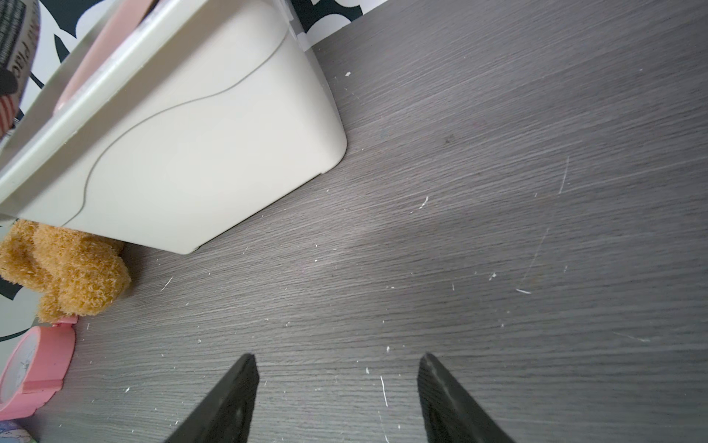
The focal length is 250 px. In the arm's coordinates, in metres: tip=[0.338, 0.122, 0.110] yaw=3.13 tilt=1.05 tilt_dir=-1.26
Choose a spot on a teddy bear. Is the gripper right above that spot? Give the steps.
Teddy bear: pixel (67, 263)
Spot straight below the gripper: (413, 366)
Offset right in the image ≈ -0.426 m
Offset up in the image ≈ 0.111 m
Image right, in the arm's axes = (cos(yaw), sin(yaw)) = (cos(3.13), sin(3.13)) = (-1.000, 0.012)
Image up, in the arm's axes = (-sin(yaw), cos(yaw)) = (-0.012, -1.000)
Move = offset right * image right + offset up * image up = -0.426 * (-1.000, 0.012) + 0.111 * (-0.012, -1.000) = (0.425, -0.116) m
New position = tip + move = (0.338, 0.122) + (0.425, -0.116) = (0.763, 0.006) m
Length of the move = sqrt(0.425^2 + (-0.116)^2) = 0.441 m
Lined up (within 0.02 m)? 0.441 >= 0.02, so no
